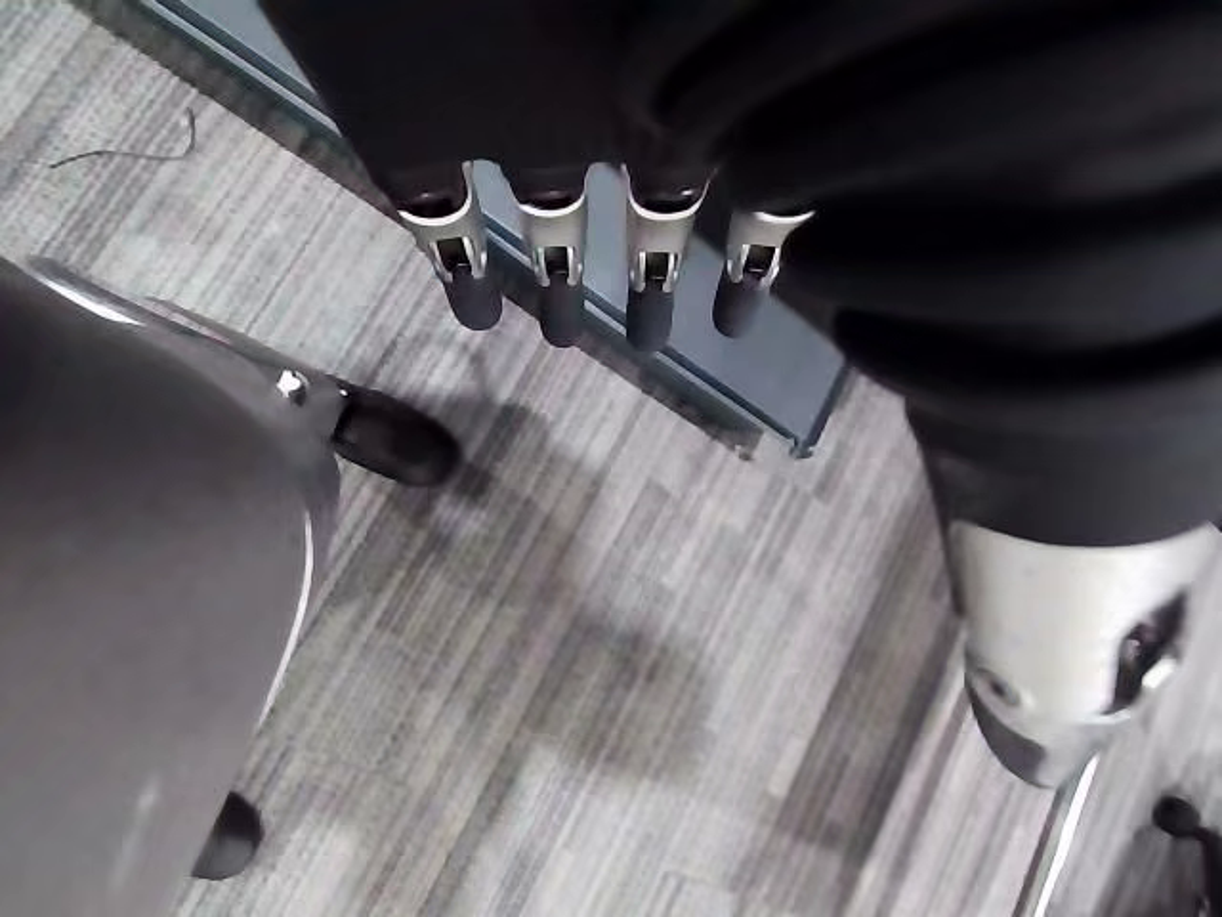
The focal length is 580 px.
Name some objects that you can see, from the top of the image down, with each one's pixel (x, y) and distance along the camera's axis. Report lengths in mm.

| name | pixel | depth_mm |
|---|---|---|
| gray metal shelf | [783, 379] | 536 |
| gray office chair | [168, 480] | 135 |

